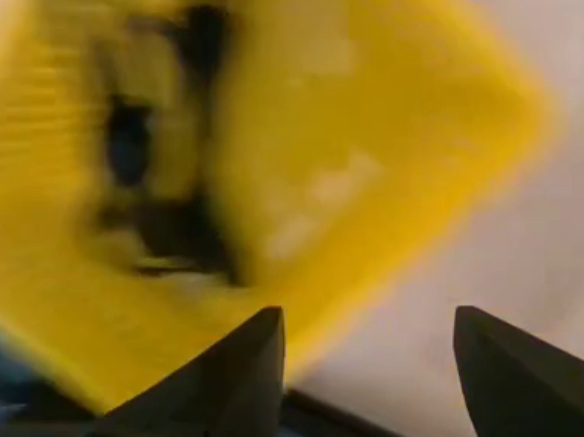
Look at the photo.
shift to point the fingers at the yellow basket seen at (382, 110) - right 1 cm, up 4 cm
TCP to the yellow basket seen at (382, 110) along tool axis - 8 cm
